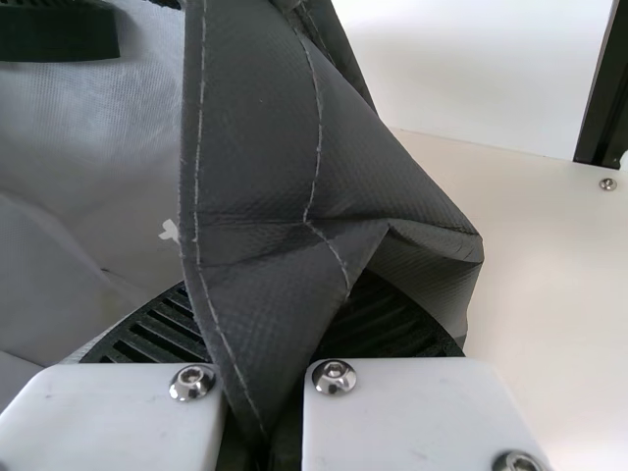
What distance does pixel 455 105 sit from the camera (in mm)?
415

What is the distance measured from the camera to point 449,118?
43.8 centimetres

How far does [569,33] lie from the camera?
0.285 m

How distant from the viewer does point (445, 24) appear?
33.0cm

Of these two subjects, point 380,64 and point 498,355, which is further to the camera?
point 380,64

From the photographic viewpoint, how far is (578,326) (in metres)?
0.337

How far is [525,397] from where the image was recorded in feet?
1.086

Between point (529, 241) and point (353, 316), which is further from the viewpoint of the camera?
point (529, 241)

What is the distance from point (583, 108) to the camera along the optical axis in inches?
13.29

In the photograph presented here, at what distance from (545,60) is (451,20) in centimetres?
8.4

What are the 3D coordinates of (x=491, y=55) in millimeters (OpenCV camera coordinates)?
(155, -158, 336)

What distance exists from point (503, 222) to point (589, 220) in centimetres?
7.5

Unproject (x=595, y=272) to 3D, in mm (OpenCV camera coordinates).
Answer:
(257, 34, 349)

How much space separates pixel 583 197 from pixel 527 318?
0.449ft

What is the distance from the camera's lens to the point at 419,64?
1.270ft

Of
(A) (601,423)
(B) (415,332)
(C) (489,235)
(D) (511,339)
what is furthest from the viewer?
(C) (489,235)

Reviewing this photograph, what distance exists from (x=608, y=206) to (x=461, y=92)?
180 mm

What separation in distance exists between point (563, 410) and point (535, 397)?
0.021 m

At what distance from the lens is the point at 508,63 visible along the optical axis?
335mm

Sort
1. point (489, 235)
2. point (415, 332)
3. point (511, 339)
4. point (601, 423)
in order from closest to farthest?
point (415, 332)
point (601, 423)
point (511, 339)
point (489, 235)

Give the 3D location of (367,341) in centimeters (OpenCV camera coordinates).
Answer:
(1.1, 2.3, 8.2)

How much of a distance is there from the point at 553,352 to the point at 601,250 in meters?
0.107

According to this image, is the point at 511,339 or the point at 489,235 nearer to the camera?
the point at 511,339
